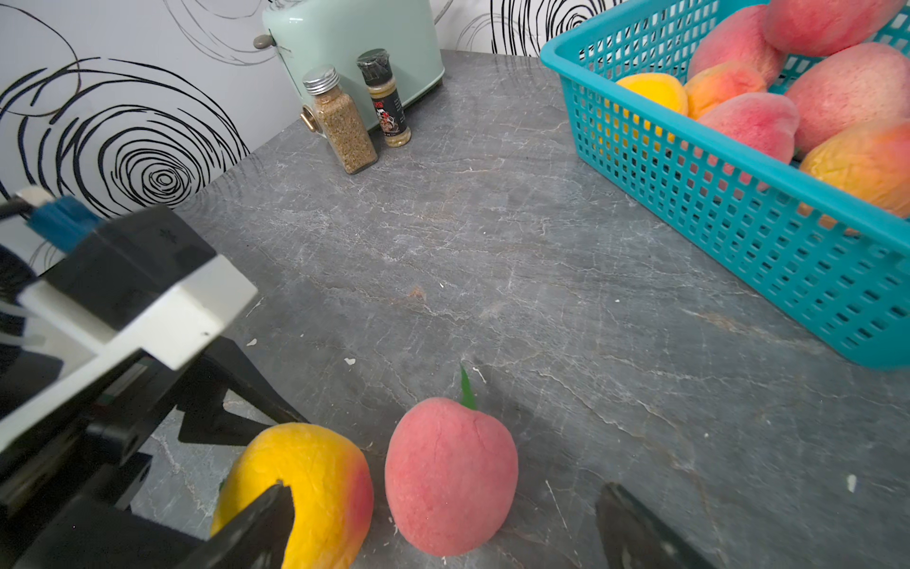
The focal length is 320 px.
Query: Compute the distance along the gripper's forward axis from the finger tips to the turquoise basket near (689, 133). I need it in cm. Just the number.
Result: 14.9
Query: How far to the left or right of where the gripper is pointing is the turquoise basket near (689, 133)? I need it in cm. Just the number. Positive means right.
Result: 14.7
